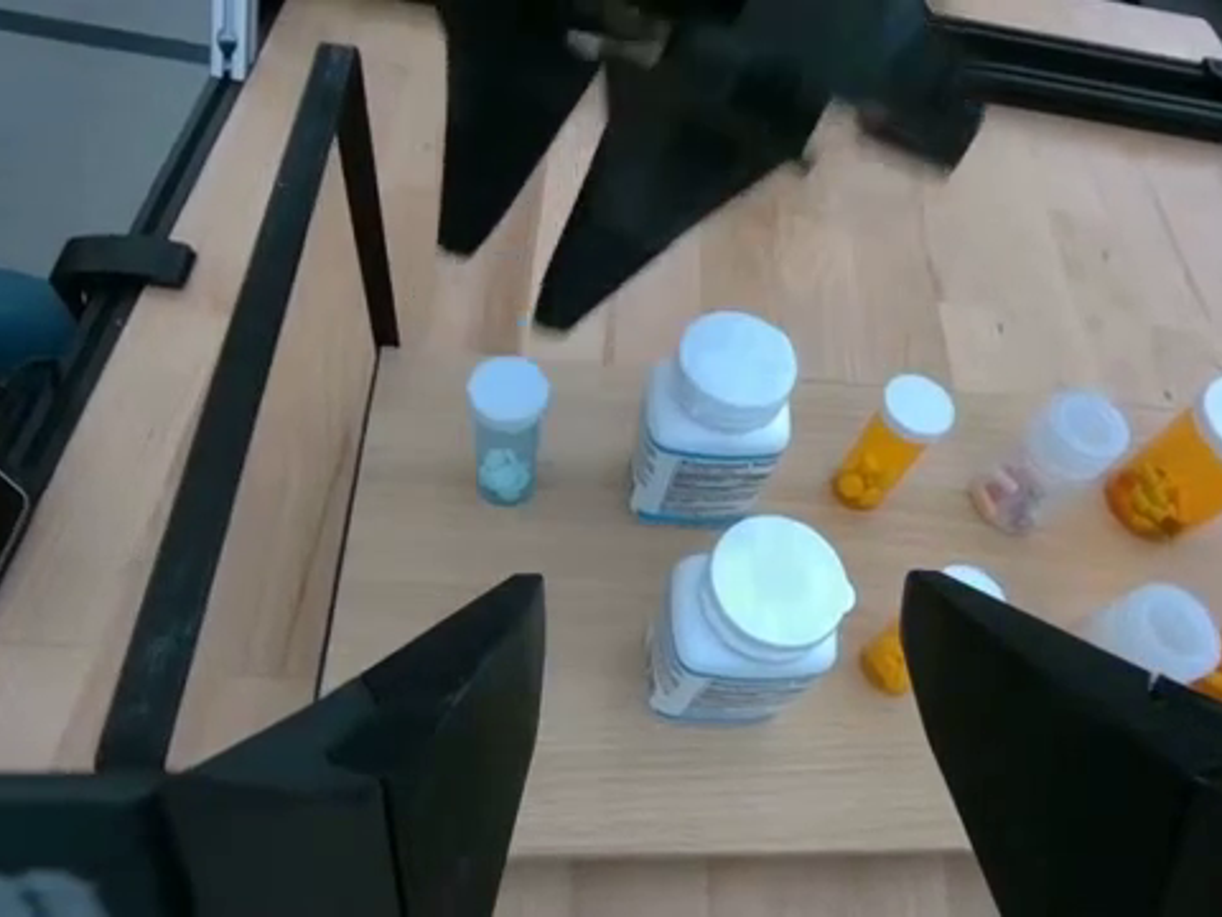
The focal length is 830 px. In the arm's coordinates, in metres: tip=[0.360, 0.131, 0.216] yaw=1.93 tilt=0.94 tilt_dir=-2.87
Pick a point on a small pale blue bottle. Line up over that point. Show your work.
Small pale blue bottle: at (505, 380)
Going straight down, the gripper lands at: (606, 835)
Error right in the picture ≈ -0.042 m
Error up in the picture ≈ 0.127 m
Picture right, in the arm's axes = (cos(yaw), sin(yaw)) = (cos(1.93), sin(1.93)) = (-0.352, 0.936)
Picture up, in the arm's axes = (-sin(yaw), cos(yaw)) = (-0.936, -0.352)
Move = error right * picture right + error up * picture up = -0.042 * (-0.352, 0.936) + 0.127 * (-0.936, -0.352) = (-0.104, -0.084) m
Target = tip + move = (0.360, 0.131) + (-0.104, -0.084) = (0.256, 0.047) m
Distance to move = sqrt((-0.104)^2 + (-0.084)^2) = 0.134 m
Lined up already (within 0.02 m)? 0.134 >= 0.02, so no
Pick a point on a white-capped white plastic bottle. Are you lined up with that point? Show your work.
White-capped white plastic bottle: at (716, 436)
Going straight down, the gripper lands at: (606, 835)
Error right in the picture ≈ 0.028 m
Error up in the picture ≈ 0.111 m
Picture right, in the arm's axes = (cos(yaw), sin(yaw)) = (cos(1.93), sin(1.93)) = (-0.352, 0.936)
Picture up, in the arm's axes = (-sin(yaw), cos(yaw)) = (-0.936, -0.352)
Move = error right * picture right + error up * picture up = 0.028 * (-0.352, 0.936) + 0.111 * (-0.936, -0.352) = (-0.114, -0.013) m
Target = tip + move = (0.360, 0.131) + (-0.114, -0.013) = (0.246, 0.118) m
Distance to move = sqrt((-0.114)^2 + (-0.013)^2) = 0.115 m
Lined up (within 0.02 m)? 0.115 >= 0.02, so no
